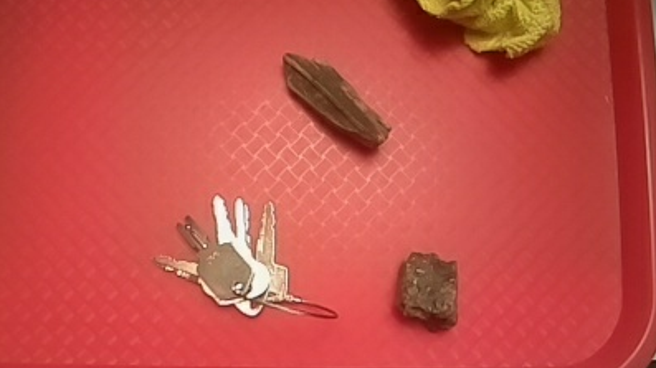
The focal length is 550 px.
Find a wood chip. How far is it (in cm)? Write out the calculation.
Position in the image: (336, 103)
Edge pixels: (287, 55), (378, 146)
Size in pixels = √((378 − 287)² + (146 − 55)²) = 129 px
Actual size ≈ 6.4 cm
Depth = focal length × actual size / size in pixels = 550 × 6.4 / 129 = 27.3 cm
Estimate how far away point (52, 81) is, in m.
0.283
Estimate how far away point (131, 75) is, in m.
0.282
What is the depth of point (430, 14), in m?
0.280
